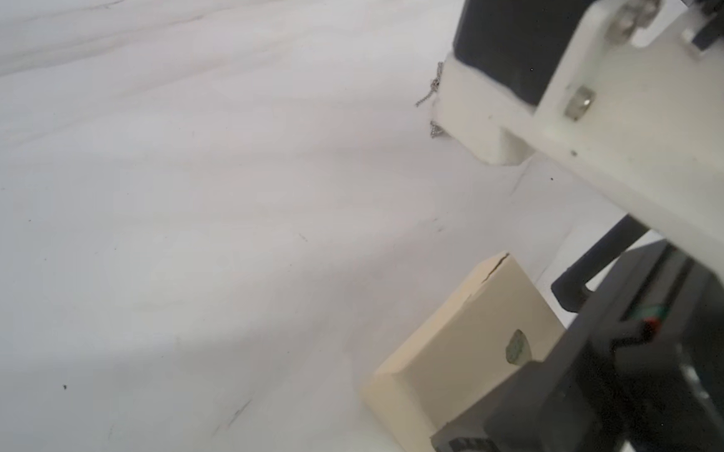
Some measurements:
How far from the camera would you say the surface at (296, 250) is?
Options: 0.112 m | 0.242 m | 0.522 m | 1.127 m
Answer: 0.242 m
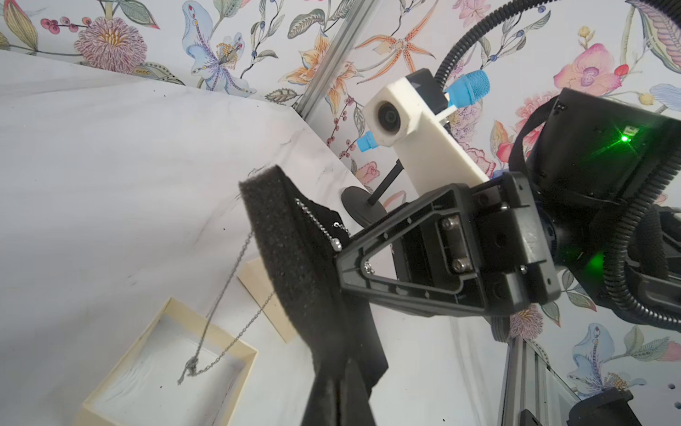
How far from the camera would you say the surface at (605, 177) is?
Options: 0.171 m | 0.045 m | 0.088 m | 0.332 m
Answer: 0.171 m
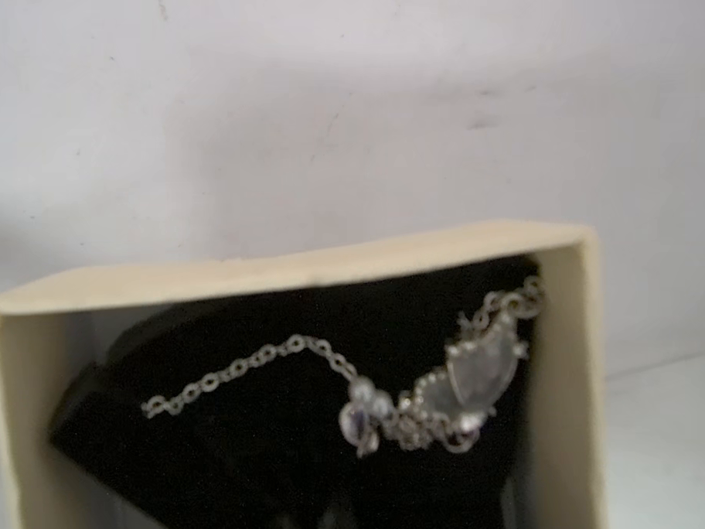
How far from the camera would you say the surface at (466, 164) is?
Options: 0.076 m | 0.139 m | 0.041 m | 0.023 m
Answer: 0.139 m
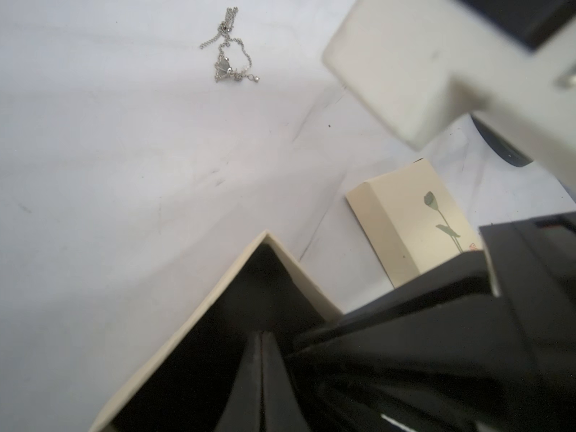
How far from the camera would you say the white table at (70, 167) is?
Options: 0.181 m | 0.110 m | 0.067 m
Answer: 0.110 m
